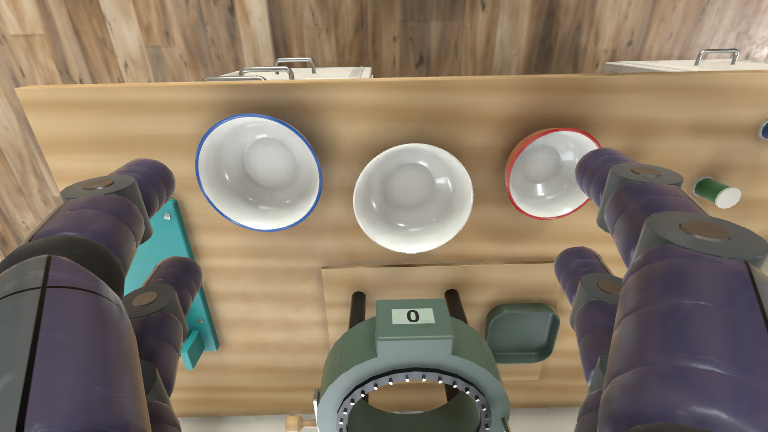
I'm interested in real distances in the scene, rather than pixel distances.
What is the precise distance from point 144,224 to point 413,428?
0.555 meters

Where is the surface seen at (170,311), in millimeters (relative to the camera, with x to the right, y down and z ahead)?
(-76, 34, 132)

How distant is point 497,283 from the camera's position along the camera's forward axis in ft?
1.908

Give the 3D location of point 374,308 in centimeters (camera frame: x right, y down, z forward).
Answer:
(-1.5, 15.1, 60.0)

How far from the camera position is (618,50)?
1159 millimetres

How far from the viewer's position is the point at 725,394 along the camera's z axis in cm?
4.3

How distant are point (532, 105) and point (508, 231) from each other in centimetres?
18.3

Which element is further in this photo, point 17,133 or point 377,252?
point 17,133

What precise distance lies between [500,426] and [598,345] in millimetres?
451

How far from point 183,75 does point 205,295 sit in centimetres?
88.8

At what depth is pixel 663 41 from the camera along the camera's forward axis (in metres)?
1.150

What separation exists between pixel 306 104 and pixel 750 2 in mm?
1451

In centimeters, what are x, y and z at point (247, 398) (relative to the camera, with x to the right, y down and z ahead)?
(-26.1, 34.9, 70.3)

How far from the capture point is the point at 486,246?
56.0 centimetres

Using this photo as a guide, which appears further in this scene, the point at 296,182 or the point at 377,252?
the point at 377,252

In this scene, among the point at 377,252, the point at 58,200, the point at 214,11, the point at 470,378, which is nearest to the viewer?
the point at 470,378

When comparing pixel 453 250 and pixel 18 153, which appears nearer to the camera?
pixel 453 250

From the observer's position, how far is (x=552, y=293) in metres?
0.592

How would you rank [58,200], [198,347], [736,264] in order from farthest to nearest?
[58,200] → [198,347] → [736,264]

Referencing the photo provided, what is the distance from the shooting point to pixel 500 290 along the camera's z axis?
1.928ft

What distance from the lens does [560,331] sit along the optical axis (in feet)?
2.099

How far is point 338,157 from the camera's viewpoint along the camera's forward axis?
0.494 meters

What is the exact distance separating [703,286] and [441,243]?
42.7 cm
